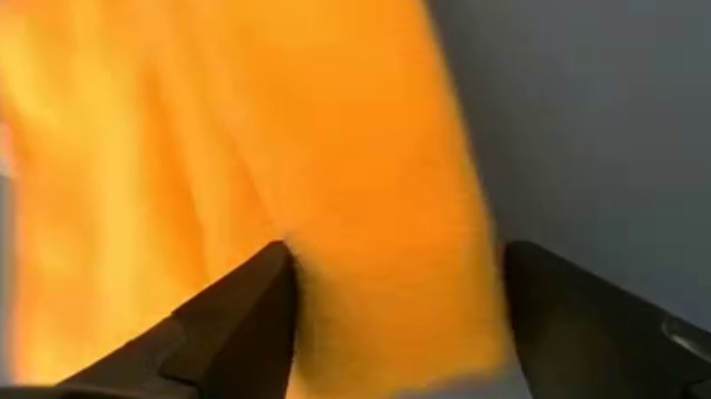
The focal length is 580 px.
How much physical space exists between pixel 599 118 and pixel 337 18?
0.177ft

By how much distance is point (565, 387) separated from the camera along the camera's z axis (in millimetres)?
84

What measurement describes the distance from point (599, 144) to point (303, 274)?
0.061 m

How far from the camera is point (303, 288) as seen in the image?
0.116 meters

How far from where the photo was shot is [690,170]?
0.318ft

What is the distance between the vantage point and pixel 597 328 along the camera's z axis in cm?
7.5

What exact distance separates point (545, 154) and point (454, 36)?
0.031m

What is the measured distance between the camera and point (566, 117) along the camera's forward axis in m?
0.107

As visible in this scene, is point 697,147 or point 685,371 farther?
point 697,147

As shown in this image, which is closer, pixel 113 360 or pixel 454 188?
pixel 113 360

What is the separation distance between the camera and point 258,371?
0.081 metres

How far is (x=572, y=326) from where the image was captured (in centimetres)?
8.1

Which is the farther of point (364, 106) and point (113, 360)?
point (364, 106)

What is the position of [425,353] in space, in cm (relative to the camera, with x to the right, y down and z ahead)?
(1.3, 2.9, 11.2)

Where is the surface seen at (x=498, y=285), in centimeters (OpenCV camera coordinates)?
(2.7, 1.6, 11.0)

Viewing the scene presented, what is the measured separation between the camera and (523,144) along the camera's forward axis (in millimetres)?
111

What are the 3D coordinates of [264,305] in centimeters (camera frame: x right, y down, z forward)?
(-1.3, 1.5, 8.3)

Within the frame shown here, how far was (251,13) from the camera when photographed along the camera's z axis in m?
0.121

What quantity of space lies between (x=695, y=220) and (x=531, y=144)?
30mm

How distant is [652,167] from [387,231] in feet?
0.157
